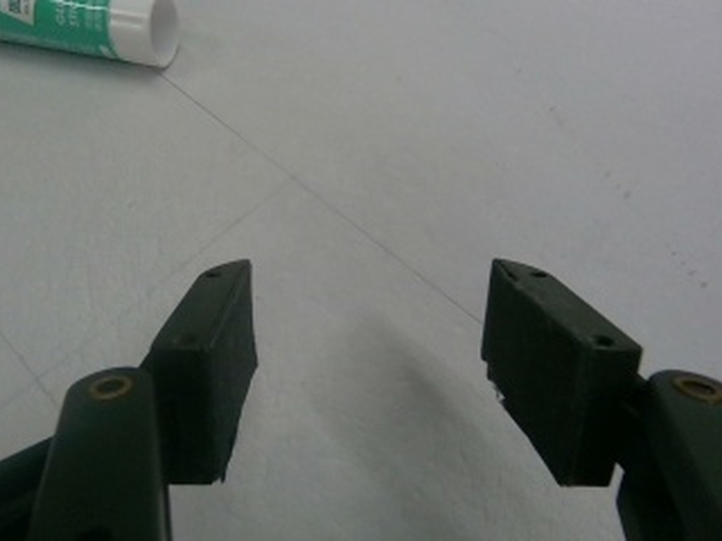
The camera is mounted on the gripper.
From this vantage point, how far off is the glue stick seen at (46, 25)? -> About 160 mm from the camera.
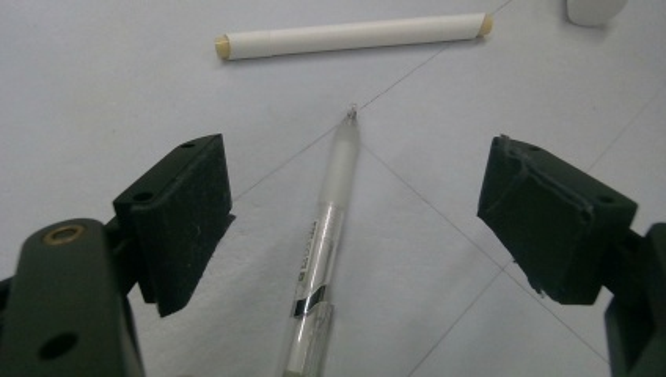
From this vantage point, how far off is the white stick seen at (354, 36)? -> About 178 mm from the camera.
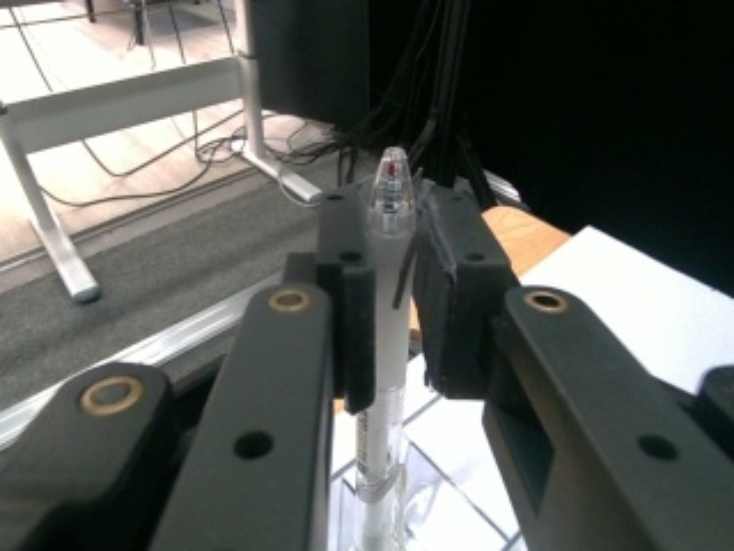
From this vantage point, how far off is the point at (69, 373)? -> About 1104 mm from the camera.
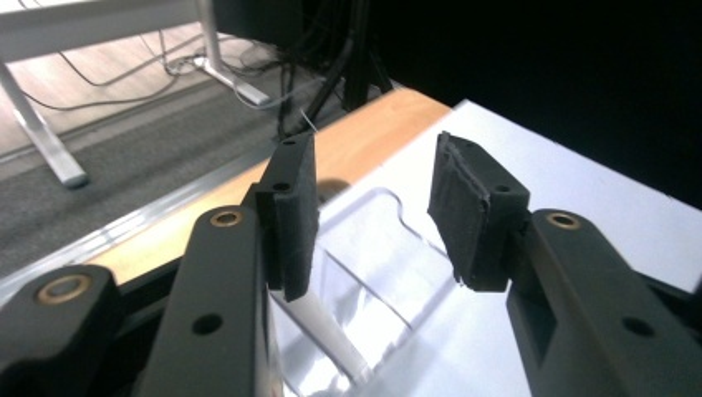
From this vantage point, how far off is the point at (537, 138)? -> About 447 mm from the camera.
